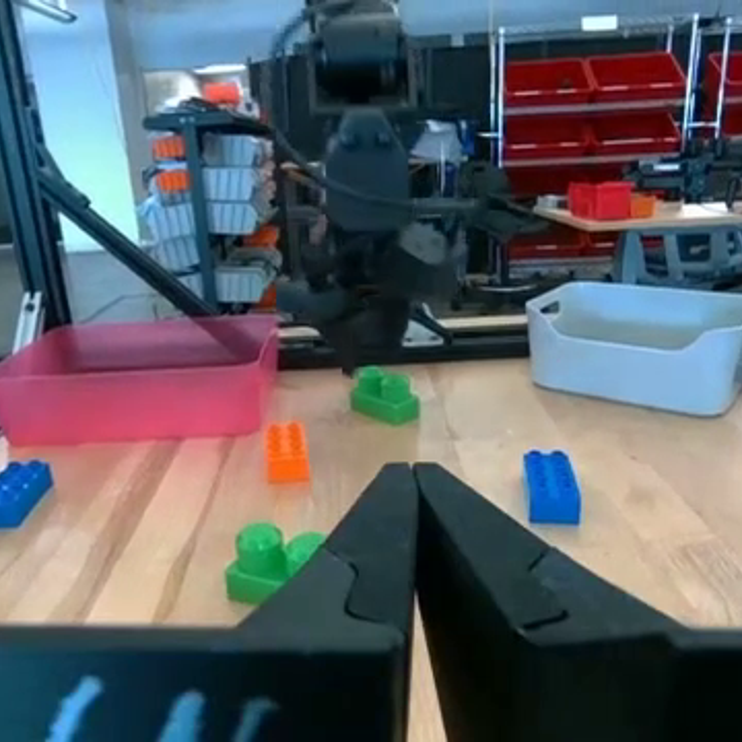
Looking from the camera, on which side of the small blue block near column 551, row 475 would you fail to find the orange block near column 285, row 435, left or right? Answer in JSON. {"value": "right"}
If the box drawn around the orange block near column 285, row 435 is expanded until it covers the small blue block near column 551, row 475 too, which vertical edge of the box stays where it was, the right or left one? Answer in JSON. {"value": "left"}
